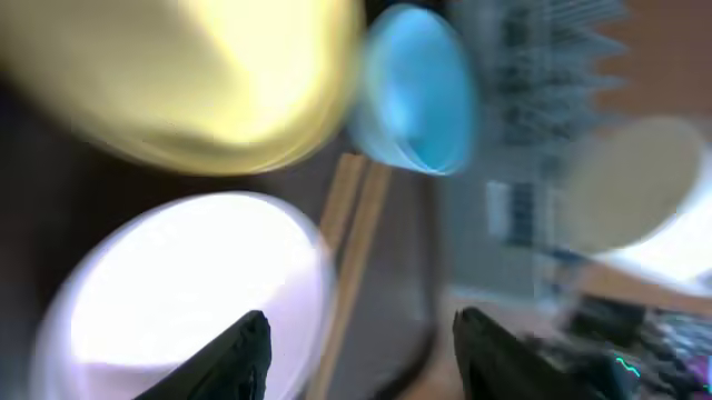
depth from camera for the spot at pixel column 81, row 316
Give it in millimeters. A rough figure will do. Roughly 146 mm.
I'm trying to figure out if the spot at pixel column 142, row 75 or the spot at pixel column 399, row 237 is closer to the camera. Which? The spot at pixel column 142, row 75.
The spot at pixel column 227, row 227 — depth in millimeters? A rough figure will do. Roughly 196 mm.
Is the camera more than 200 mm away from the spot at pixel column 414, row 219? Yes.
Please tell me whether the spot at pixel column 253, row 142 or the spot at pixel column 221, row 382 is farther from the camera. The spot at pixel column 253, row 142.
